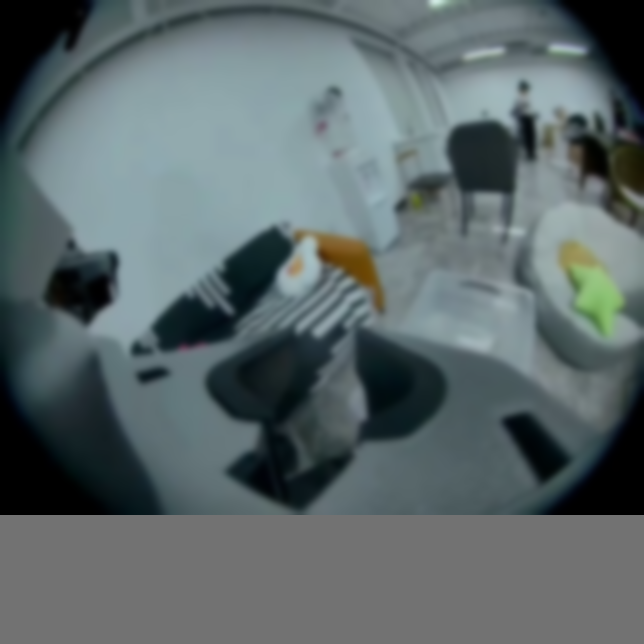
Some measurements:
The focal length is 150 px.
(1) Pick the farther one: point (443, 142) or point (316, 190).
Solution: Point (443, 142) is the farther one.
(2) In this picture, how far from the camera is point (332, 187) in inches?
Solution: 47.7 in, roughly.
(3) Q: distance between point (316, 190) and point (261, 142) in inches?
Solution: About 21.0 in apart.
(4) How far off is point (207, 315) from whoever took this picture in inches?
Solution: That's 30.7 in.
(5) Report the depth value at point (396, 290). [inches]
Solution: I'd say 36.8 in.
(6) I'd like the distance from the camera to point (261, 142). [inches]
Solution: It's about 33.5 in away.
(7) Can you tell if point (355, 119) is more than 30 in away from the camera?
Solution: yes
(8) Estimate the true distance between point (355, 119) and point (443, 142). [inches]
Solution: Best guess: 46.3 in.
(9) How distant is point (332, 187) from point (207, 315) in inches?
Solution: Looks like 51.6 in.
